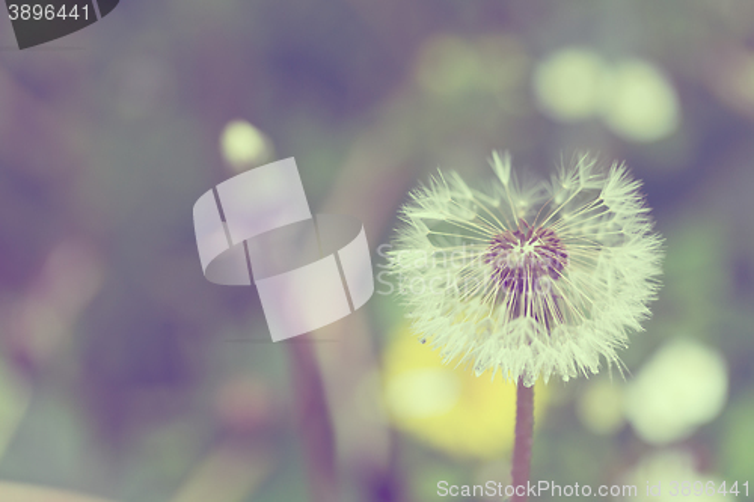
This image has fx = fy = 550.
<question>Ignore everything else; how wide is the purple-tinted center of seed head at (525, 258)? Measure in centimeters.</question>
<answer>Best guess: 1.3 cm.</answer>
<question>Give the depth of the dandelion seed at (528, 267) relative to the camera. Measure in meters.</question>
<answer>Looks like 0.092 m.</answer>
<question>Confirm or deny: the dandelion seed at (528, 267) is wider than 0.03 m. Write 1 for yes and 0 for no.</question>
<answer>1</answer>
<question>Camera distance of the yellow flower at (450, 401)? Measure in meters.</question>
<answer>It's 0.114 m away.</answer>
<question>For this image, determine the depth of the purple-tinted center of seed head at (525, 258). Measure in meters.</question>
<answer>Its depth is about 0.091 m.</answer>
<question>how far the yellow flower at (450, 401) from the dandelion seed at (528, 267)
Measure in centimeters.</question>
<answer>Looks like 3.8 cm.</answer>
